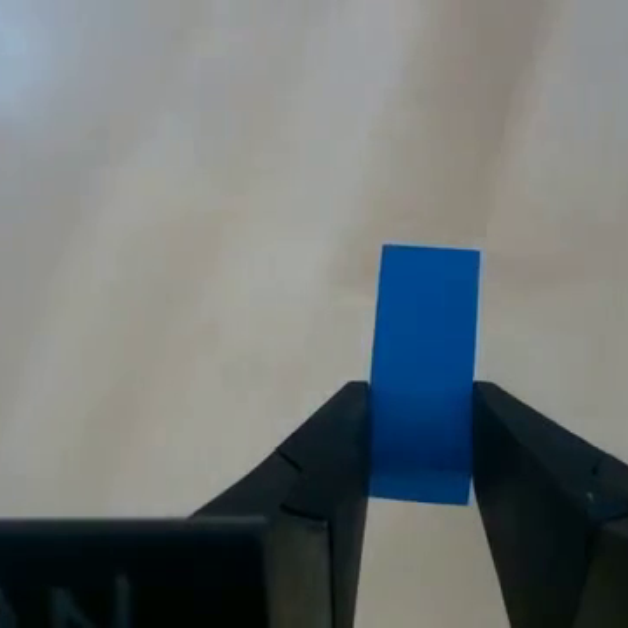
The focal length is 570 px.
width across the small blue eraser (mm): 19
the small blue eraser len (mm): 49
sensor-to-small blue eraser distance (mm): 107
